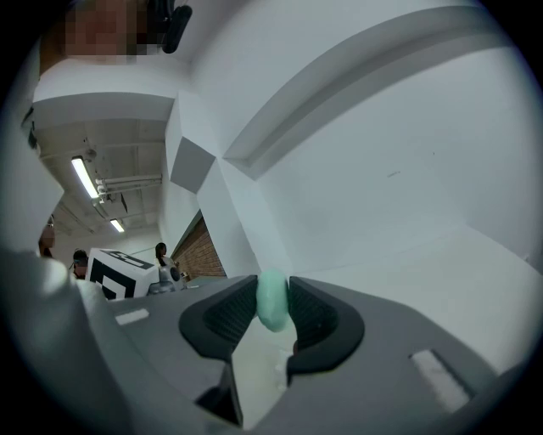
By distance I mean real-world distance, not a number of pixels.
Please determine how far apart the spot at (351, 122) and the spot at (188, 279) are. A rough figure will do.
~399 cm
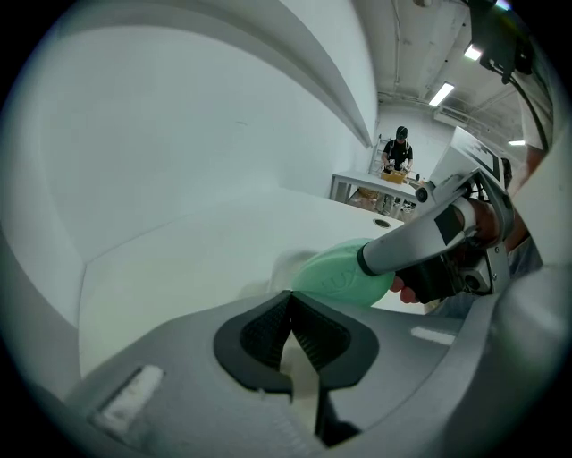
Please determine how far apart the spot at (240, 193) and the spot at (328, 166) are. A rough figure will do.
~98 cm
